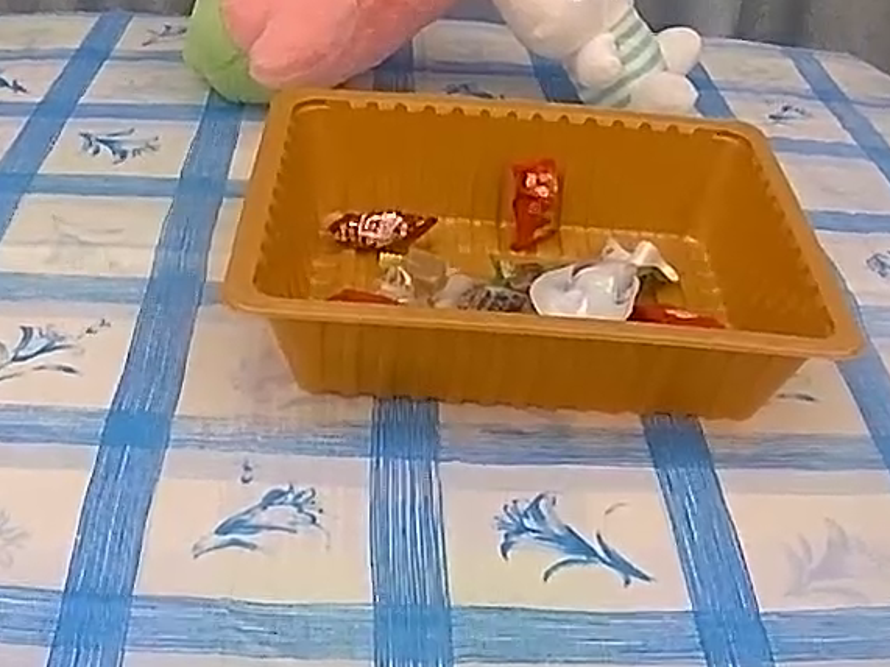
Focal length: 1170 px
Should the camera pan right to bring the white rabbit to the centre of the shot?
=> Yes.
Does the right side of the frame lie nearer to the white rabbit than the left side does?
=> Yes.
